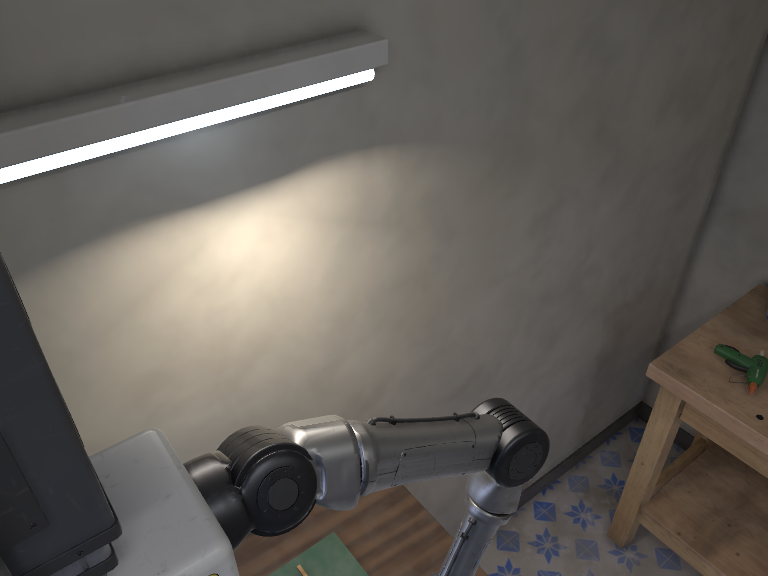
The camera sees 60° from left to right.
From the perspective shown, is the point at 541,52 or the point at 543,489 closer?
the point at 541,52

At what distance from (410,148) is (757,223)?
147.2 centimetres

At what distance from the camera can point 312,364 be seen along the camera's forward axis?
136.7 cm

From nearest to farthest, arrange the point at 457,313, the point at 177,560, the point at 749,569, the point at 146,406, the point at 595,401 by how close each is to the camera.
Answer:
the point at 177,560, the point at 146,406, the point at 457,313, the point at 749,569, the point at 595,401

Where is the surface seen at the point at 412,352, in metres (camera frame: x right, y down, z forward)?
(0.068, 0.153, 1.574)

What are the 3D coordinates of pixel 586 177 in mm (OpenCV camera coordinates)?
(513, -280, 1675)

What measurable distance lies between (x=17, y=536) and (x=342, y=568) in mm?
1106

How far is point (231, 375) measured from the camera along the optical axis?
123.7 centimetres

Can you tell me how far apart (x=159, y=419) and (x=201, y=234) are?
364 millimetres

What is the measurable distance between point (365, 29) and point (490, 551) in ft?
6.41

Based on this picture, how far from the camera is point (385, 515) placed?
5.099ft

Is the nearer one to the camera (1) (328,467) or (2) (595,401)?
(1) (328,467)

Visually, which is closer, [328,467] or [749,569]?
[328,467]

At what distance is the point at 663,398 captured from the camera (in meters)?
1.97

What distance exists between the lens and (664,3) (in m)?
1.52

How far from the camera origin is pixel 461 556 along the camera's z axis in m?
1.01

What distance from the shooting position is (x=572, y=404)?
237.1cm

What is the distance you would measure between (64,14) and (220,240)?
0.40 m

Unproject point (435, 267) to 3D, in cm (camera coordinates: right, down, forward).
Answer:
(11.4, -4.5, 146.6)

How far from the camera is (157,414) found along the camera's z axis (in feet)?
3.84

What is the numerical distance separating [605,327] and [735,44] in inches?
36.32

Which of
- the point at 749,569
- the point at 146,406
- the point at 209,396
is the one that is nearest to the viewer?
the point at 146,406

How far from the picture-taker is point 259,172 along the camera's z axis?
1054mm
